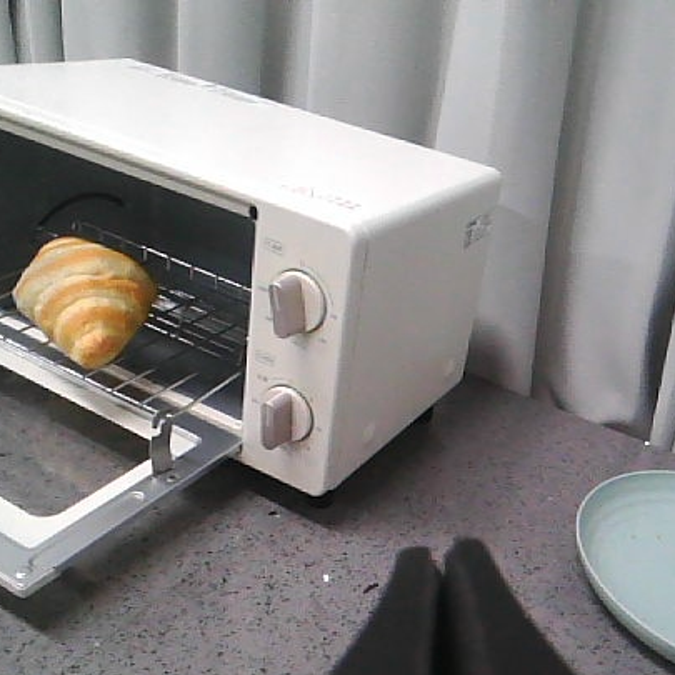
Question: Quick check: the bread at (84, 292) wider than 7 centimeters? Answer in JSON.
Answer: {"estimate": true}

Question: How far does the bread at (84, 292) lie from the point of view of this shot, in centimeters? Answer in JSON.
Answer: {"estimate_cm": 51}

